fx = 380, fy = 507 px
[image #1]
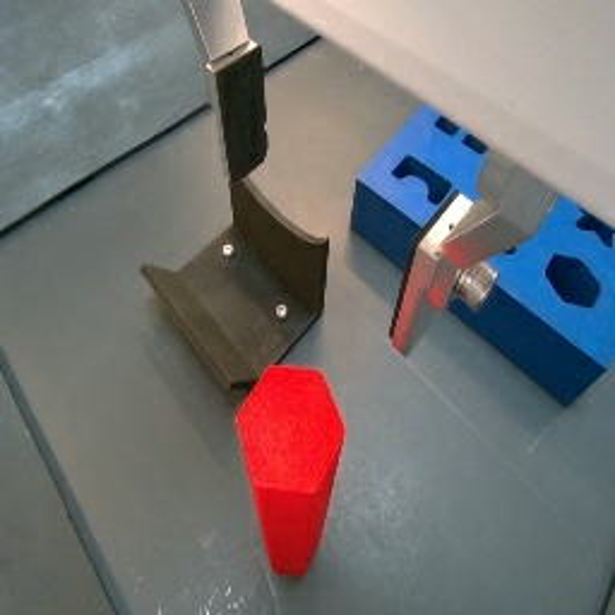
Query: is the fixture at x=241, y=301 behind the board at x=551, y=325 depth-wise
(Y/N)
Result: Y
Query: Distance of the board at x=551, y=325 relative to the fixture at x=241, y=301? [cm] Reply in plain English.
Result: ~25.1 centimeters
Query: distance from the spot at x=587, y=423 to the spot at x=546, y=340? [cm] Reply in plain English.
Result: I'd say 6.6 centimeters.
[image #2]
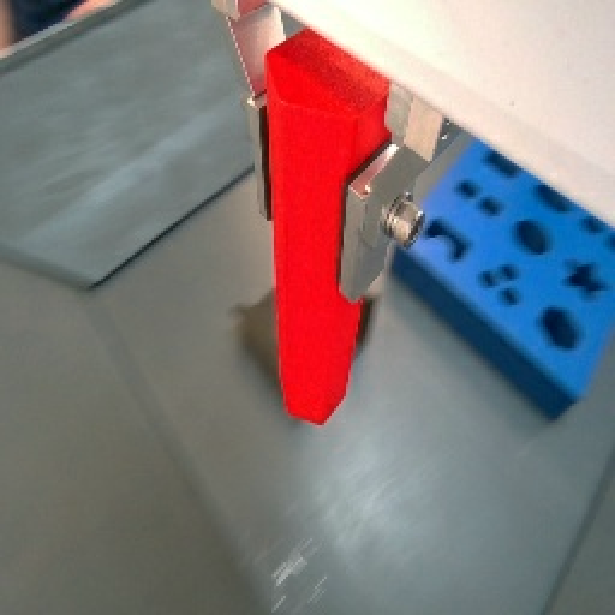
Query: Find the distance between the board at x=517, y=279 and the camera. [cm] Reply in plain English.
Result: Looks like 42.6 centimeters.
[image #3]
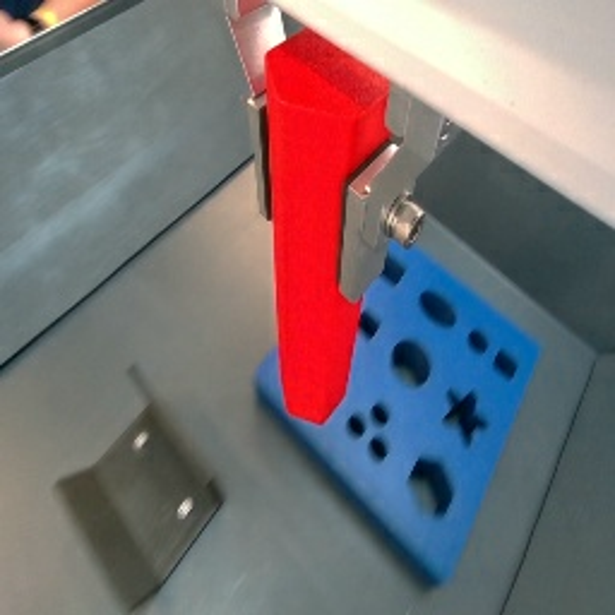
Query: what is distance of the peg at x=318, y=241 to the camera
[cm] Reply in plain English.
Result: Approximately 13.3 centimeters.
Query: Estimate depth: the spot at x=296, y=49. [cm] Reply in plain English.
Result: Estimated at 11.5 centimeters.
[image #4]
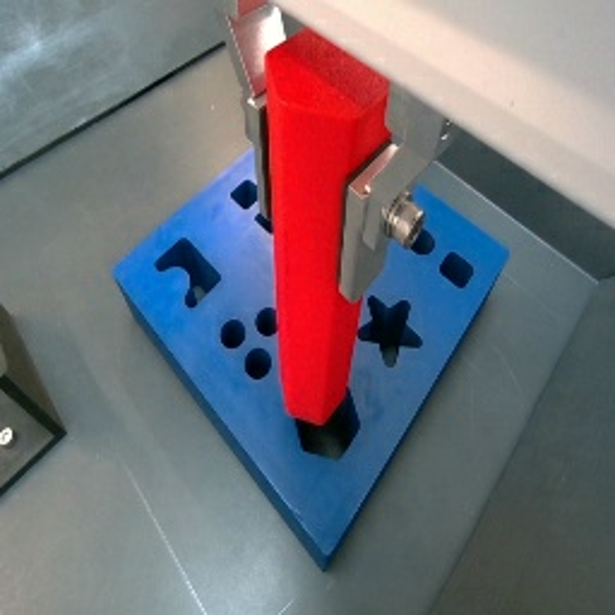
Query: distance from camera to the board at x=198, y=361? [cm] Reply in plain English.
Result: It's roughly 26.0 centimeters from the lens.
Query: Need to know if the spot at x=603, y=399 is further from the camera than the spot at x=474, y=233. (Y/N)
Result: N
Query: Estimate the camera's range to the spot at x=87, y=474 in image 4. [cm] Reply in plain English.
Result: The depth is 27.6 centimeters.
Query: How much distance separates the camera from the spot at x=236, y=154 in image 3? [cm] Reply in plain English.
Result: Its depth is about 57.9 centimeters.
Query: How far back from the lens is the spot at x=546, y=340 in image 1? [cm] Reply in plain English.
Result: That's 29.0 centimeters.
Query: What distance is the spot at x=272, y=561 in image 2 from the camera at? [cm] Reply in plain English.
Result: 35.2 centimeters from the camera.
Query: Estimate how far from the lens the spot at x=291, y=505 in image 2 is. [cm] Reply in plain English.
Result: I'd estimate 37.2 centimeters.
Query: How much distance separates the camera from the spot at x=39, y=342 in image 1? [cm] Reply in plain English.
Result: Approximately 32.6 centimeters.
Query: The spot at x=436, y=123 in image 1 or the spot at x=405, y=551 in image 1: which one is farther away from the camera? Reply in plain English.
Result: That would be the spot at x=436, y=123 in image 1.
